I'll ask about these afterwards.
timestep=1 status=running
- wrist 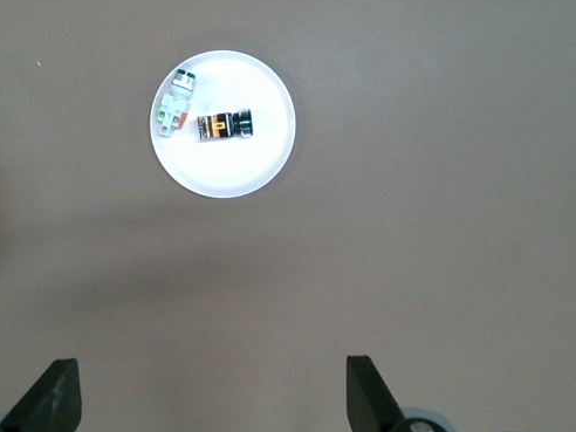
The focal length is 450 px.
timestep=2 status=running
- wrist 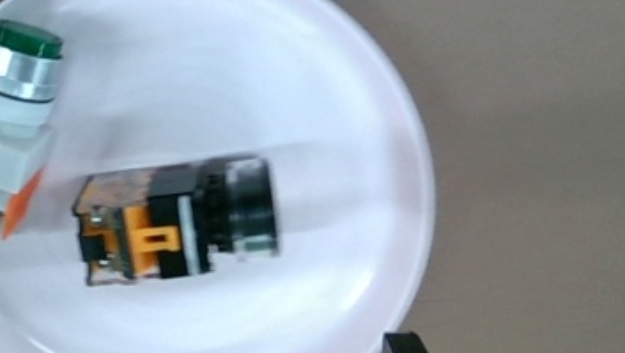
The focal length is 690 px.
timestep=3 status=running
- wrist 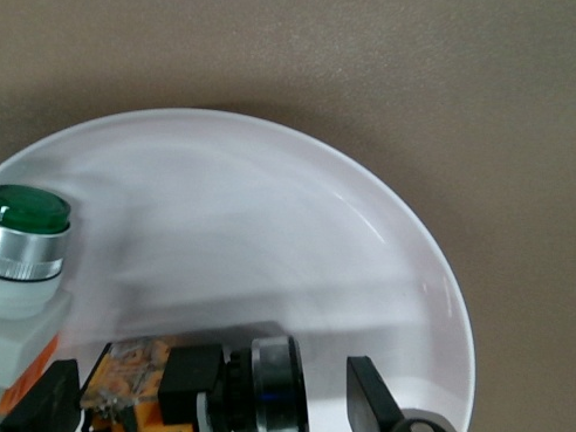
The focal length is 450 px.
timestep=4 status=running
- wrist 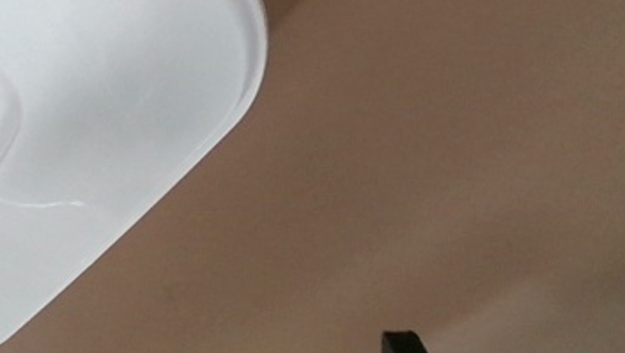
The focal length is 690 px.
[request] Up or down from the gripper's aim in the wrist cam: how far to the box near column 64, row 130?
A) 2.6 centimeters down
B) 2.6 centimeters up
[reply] B
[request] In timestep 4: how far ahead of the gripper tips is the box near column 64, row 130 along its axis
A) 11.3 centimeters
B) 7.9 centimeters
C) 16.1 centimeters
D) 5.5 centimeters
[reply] C
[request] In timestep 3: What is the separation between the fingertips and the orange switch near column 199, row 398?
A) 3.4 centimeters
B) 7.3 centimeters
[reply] A
